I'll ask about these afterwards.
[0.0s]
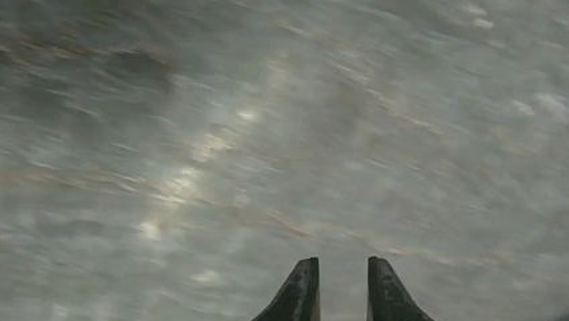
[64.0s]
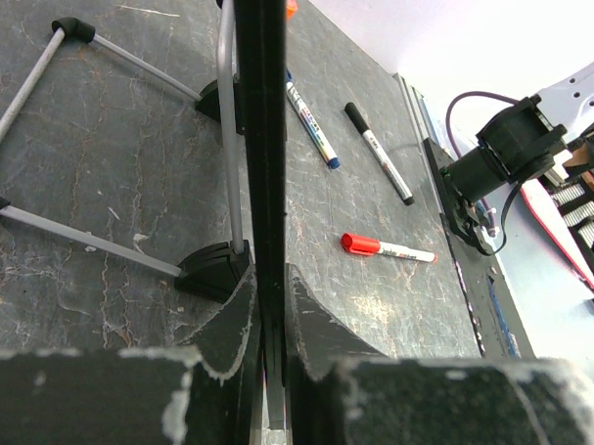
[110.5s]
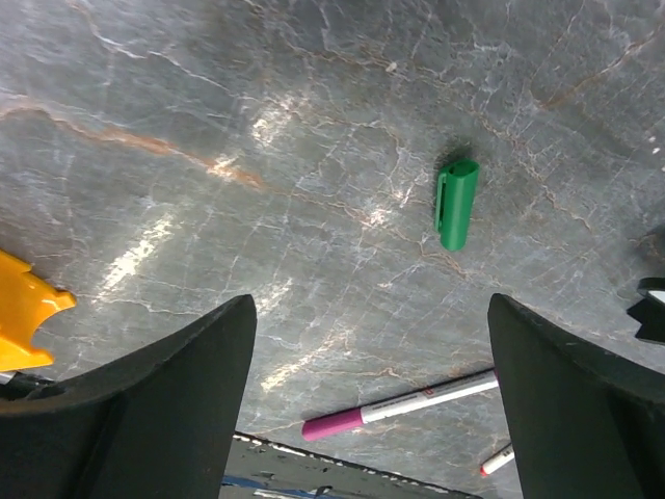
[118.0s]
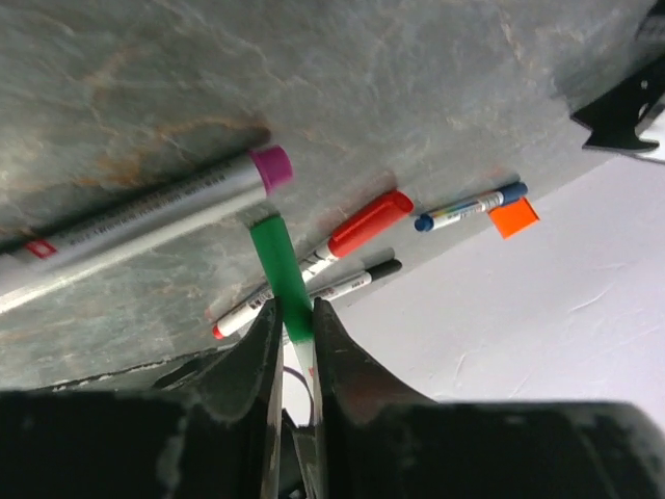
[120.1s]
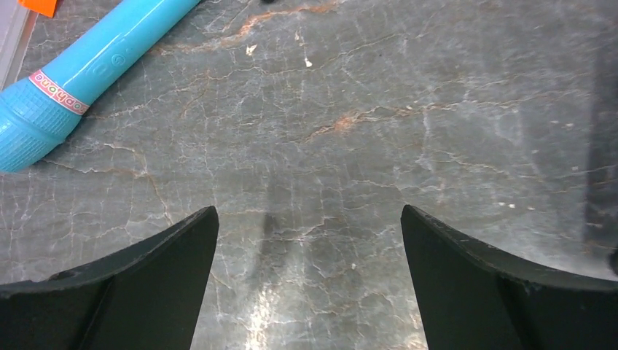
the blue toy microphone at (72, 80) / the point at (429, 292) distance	10.1 inches
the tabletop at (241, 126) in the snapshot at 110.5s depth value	6.1 inches
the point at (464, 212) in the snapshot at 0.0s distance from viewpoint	10.3 inches
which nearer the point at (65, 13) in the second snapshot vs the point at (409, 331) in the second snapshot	the point at (65, 13) in the second snapshot
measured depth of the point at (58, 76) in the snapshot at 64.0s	9.1 inches
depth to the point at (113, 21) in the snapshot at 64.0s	11.6 inches
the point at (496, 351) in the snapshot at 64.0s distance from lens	16.8 inches
